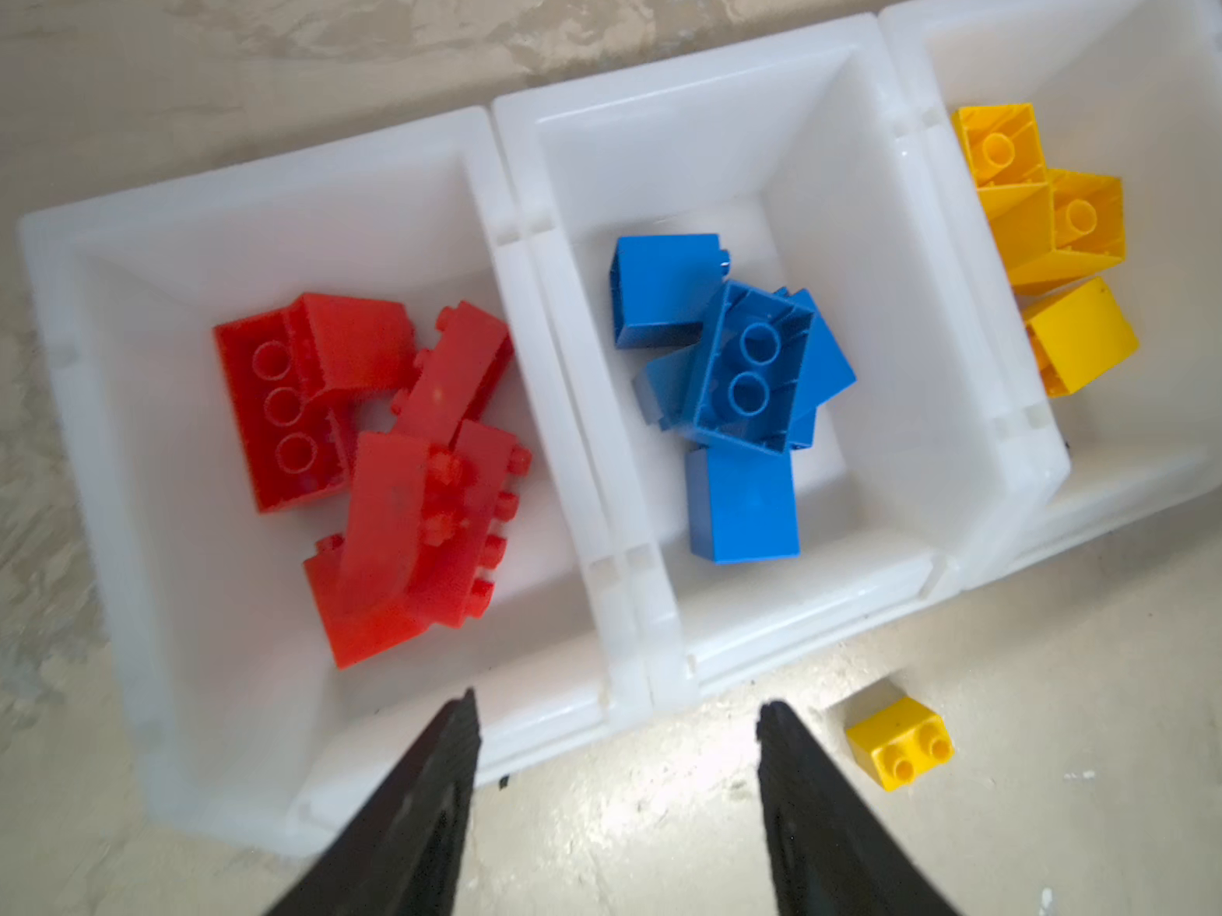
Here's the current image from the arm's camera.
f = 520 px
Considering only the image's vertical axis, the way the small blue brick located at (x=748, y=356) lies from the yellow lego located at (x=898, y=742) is up.
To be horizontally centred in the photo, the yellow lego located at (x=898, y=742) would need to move left.
